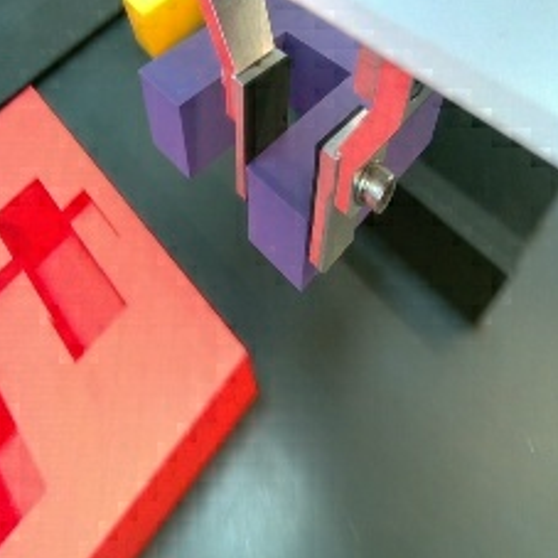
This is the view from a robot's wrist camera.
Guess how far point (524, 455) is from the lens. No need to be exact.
Point (524, 455) lies at roughly 22 cm from the camera.
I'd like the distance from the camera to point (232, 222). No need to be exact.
By my estimate, point (232, 222) is 29 cm from the camera.
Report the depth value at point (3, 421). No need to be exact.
Relative to the camera, point (3, 421) sits at a depth of 21 cm.
